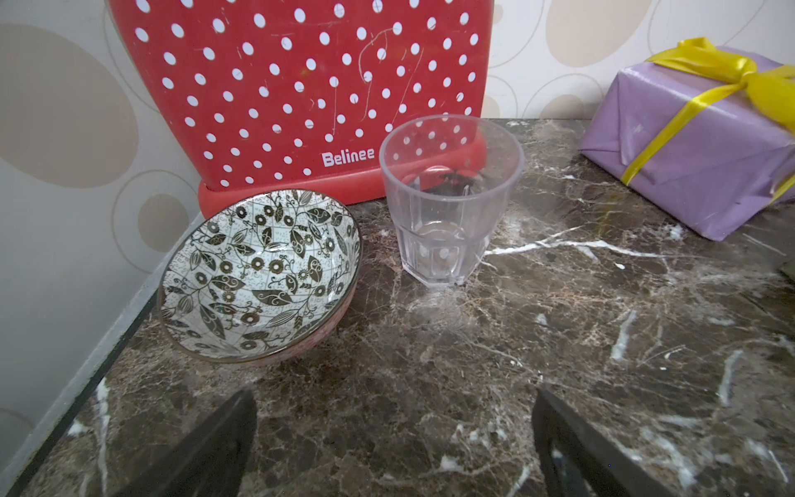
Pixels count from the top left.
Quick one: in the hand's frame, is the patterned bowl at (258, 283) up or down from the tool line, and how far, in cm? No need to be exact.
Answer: down by 3 centimetres
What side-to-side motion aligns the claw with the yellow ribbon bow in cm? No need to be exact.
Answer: right by 26 centimetres
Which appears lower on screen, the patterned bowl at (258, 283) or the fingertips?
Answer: the fingertips
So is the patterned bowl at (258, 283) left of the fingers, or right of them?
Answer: left
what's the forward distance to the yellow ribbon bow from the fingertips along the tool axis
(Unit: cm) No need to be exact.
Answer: approximately 22 centimetres
